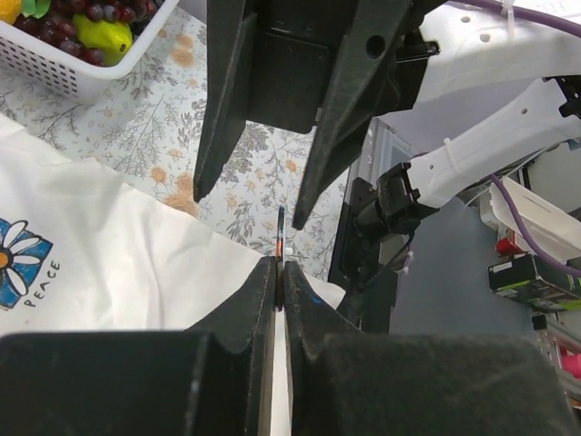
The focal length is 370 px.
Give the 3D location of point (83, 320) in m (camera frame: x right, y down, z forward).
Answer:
(-0.209, 0.103, 0.369)

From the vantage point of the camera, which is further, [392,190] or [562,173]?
[562,173]

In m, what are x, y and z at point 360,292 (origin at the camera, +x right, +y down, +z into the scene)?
(0.108, 0.115, 0.576)

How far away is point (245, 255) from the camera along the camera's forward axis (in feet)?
1.628

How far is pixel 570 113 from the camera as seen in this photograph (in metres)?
0.368

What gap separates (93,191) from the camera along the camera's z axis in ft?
1.353

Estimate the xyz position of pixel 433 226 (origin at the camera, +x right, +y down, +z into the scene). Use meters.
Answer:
(0.288, 0.016, 0.754)

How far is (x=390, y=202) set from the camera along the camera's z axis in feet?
1.764

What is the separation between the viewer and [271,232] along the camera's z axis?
0.542m

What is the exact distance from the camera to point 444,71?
0.295m

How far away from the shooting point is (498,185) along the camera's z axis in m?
0.457

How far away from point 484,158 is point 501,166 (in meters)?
0.025

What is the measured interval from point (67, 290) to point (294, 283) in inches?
13.81

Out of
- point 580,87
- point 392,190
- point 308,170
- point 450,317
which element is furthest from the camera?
point 450,317

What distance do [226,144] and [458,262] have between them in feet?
2.257

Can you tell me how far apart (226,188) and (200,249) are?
11.0 centimetres

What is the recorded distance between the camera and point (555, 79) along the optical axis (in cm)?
37.3

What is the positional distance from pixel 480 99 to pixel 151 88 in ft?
1.969

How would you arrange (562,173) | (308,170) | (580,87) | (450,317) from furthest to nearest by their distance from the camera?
(562,173), (450,317), (580,87), (308,170)

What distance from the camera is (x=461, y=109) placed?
2.471 ft

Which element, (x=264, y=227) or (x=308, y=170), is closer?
(x=308, y=170)

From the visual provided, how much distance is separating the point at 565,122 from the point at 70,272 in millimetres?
525

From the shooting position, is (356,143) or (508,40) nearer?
(356,143)
